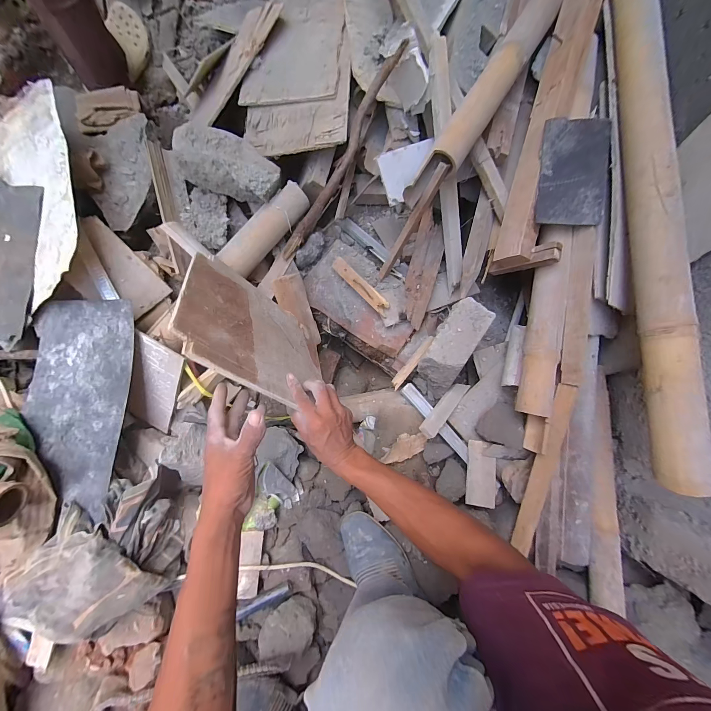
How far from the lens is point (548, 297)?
1.816ft

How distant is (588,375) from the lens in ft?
1.852

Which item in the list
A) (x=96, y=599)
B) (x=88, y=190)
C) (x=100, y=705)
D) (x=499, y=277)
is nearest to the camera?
(x=96, y=599)

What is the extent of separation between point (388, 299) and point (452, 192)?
0.255m

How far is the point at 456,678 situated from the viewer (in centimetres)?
17.2

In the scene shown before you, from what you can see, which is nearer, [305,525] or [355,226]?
[305,525]

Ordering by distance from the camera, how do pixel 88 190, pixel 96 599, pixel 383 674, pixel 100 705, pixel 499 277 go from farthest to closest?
1. pixel 499 277
2. pixel 88 190
3. pixel 100 705
4. pixel 96 599
5. pixel 383 674

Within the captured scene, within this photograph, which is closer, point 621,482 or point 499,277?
point 621,482

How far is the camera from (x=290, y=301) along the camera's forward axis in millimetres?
642

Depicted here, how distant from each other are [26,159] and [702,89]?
51.06 inches

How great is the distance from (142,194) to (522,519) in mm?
1064

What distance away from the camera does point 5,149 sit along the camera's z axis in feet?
2.084

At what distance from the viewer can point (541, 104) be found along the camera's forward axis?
60.2cm

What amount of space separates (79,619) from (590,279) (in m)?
0.996

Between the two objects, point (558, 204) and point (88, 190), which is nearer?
point (558, 204)

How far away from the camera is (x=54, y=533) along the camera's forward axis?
1.584ft

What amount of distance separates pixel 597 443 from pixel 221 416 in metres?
0.681

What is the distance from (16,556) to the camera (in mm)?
464

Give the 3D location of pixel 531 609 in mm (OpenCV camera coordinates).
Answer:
(141, 204, 240)

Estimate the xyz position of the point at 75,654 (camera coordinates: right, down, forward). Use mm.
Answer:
(-506, 539, 539)

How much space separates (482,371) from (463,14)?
0.768m

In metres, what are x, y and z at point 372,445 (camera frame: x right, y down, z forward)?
(0.036, 0.192, 0.639)

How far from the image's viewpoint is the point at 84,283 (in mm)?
589
